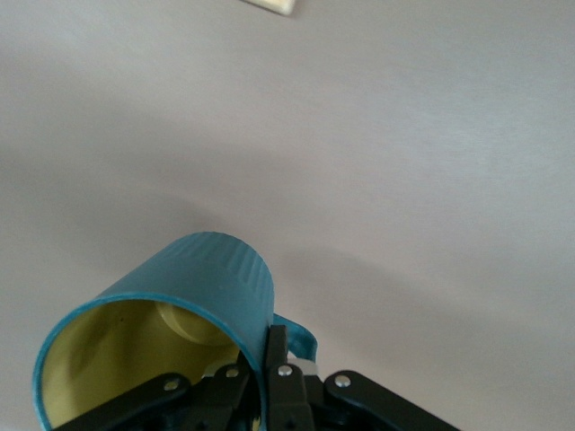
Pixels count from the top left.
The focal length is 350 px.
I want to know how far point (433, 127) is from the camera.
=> Along the camera's viewing axis, point (433, 127) is 11.3in out.
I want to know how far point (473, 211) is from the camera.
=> Along the camera's viewing axis, point (473, 211) is 11.7in out.
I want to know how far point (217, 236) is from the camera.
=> Along the camera's viewing axis, point (217, 236) is 7.2in out.
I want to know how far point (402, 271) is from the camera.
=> Along the camera's viewing axis, point (402, 271) is 12.4in out.
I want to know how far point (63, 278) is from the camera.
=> Along the camera's viewing axis, point (63, 278) is 13.9in out.
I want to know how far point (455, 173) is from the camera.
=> Along the camera's viewing axis, point (455, 173) is 11.5in out.
